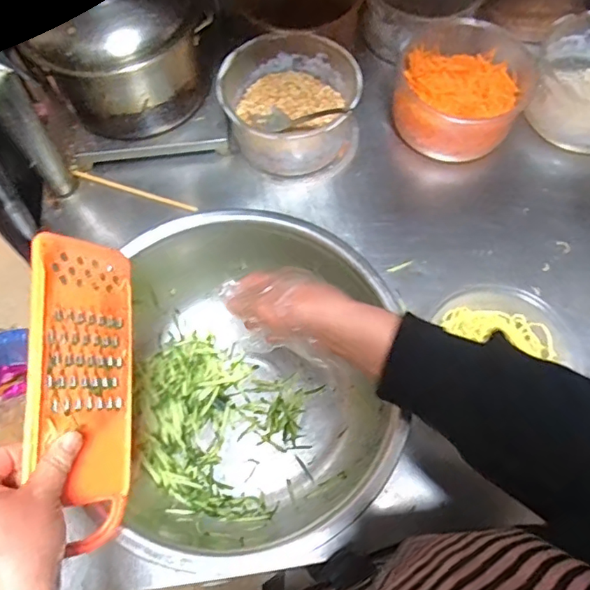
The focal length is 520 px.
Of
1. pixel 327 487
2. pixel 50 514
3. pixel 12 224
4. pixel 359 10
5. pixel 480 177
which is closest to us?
pixel 50 514

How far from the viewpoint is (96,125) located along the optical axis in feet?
2.26

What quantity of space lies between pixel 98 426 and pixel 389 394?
233mm

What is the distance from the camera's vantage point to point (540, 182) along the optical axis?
712 millimetres

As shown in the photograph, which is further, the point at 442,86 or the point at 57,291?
the point at 442,86

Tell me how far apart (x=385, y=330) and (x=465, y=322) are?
0.662 ft

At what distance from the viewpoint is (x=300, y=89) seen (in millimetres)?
727

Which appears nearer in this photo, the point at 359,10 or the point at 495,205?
the point at 495,205

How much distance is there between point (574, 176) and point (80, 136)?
2.264 feet

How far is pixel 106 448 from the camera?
15.92 inches

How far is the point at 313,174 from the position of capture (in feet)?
2.31

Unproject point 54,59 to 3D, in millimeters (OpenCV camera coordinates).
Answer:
(-274, -268, 585)

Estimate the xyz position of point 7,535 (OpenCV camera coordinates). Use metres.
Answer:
(-0.169, 0.141, 0.303)

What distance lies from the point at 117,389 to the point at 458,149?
528 mm

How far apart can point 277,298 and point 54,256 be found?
178mm

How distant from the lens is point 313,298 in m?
0.41

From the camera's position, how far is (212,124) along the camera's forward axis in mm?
701

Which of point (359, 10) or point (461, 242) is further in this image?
point (359, 10)

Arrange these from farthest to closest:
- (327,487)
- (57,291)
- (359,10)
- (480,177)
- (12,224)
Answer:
(359,10), (480,177), (12,224), (327,487), (57,291)

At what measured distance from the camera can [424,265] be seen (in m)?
0.65

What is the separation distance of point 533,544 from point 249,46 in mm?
643

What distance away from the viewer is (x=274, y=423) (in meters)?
0.57

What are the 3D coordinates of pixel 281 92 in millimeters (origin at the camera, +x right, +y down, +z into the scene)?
(-19, -286, 728)
